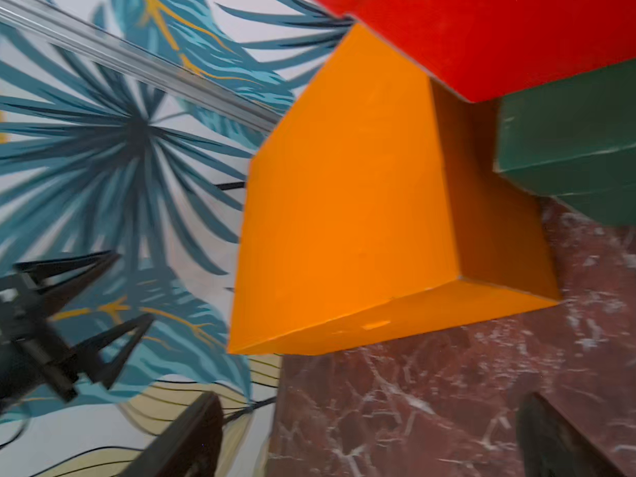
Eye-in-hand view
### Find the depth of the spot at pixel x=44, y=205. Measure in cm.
51.1 cm.

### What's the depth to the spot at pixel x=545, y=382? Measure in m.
0.227 m.

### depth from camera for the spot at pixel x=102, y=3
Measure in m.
0.493 m.

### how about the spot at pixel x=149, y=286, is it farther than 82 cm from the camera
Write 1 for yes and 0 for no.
0

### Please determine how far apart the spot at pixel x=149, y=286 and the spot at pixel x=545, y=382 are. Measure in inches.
20.6 in.

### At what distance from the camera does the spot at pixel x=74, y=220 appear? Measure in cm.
52.6 cm.

